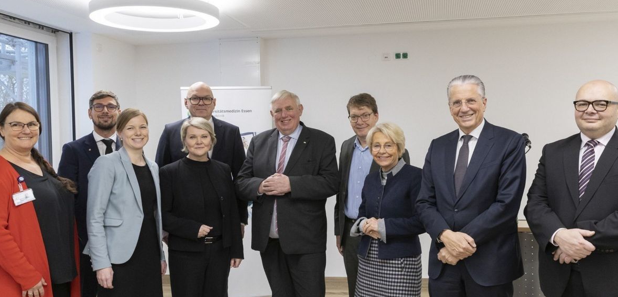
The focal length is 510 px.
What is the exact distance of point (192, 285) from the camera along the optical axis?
118 inches

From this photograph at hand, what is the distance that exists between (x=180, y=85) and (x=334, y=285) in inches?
119

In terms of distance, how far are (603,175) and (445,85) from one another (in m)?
3.51

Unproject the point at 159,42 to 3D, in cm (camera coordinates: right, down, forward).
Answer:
(-180, -128, 618)

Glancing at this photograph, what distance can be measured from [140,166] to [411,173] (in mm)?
1544

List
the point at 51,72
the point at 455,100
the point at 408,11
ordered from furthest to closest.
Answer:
the point at 51,72 → the point at 408,11 → the point at 455,100

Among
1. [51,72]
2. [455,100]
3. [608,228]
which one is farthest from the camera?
[51,72]

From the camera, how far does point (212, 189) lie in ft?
10.2

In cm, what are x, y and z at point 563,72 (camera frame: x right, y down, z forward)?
(271, -80, 536)

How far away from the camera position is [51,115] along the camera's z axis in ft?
18.1

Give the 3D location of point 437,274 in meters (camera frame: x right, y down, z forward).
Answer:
(0.65, 0.64, 2.58)

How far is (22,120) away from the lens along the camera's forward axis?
2628 millimetres

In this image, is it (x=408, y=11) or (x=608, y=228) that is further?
(x=408, y=11)

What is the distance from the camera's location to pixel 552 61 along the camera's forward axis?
5.39 metres

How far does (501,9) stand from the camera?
15.1 feet

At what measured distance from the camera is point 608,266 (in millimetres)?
2266

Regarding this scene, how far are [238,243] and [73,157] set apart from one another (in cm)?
119

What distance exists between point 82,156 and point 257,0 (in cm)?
190

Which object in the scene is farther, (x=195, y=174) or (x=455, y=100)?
(x=195, y=174)

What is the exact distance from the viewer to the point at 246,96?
5.30 metres

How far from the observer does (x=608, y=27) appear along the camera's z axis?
17.2 feet

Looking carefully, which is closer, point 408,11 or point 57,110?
point 408,11

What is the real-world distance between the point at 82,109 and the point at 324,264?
363 cm
